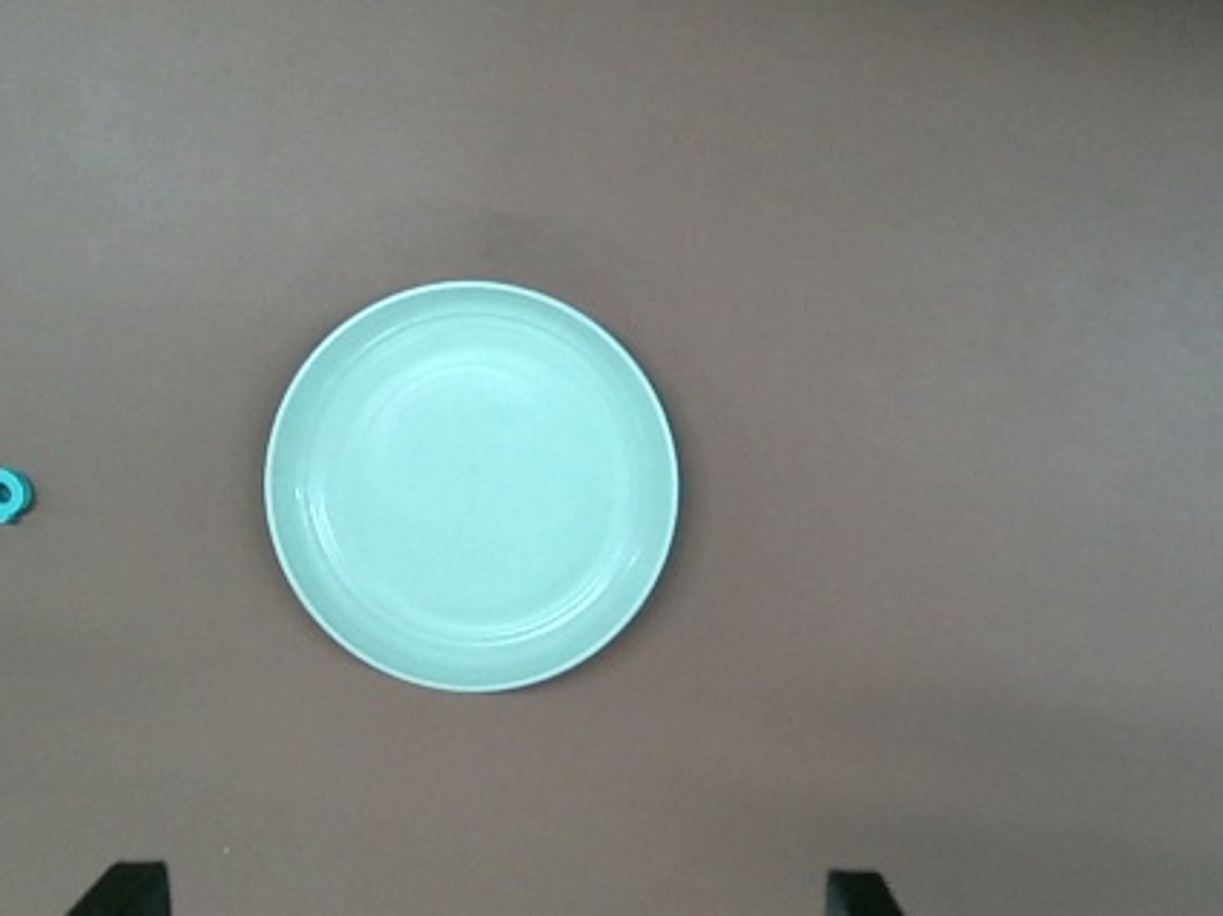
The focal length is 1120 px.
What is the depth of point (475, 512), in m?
0.553
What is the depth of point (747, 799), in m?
0.572
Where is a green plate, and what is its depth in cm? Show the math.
Location: (469, 443)
Edge pixels: (325, 340), (615, 631)
Size in pixels = √((615 - 325)² + (631 - 340)²) = 411 px
Physical size ≈ 19.8 cm
Distance from the camera = focal length · physical size / size in pixels = 1120 · 19.8 / 411 = 54.0 cm
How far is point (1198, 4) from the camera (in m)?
0.527
